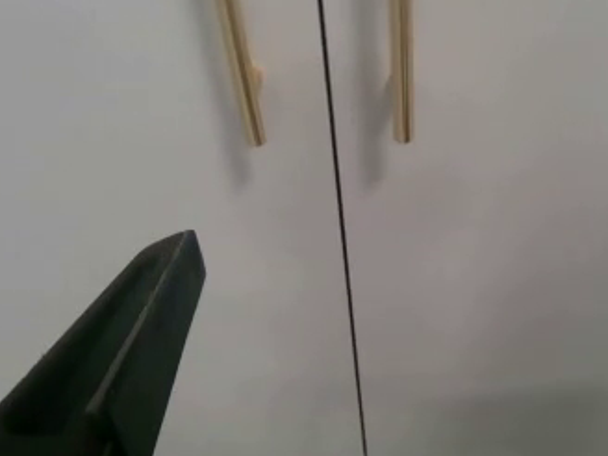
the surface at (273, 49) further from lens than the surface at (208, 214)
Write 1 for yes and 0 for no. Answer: 0
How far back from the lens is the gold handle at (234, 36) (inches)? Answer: 11.1 inches
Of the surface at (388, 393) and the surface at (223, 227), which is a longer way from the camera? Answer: the surface at (388, 393)
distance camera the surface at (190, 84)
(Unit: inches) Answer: 12.0 inches
